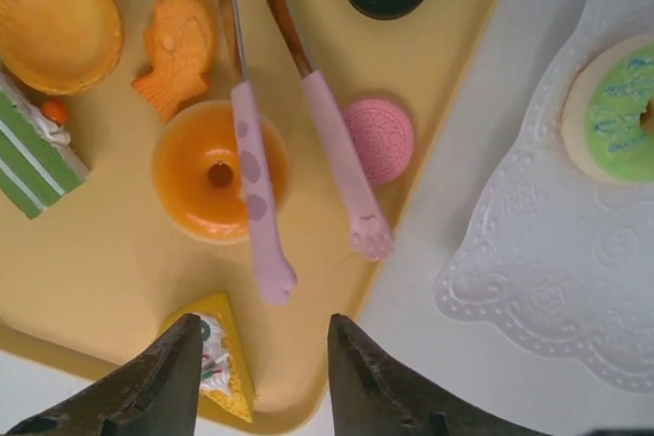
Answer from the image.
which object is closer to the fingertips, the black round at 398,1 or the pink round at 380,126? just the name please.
the pink round
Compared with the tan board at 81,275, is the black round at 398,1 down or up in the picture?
up
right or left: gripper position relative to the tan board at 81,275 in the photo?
right
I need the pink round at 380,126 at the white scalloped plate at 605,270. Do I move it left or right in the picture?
right
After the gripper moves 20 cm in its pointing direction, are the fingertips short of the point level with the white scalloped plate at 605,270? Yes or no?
no
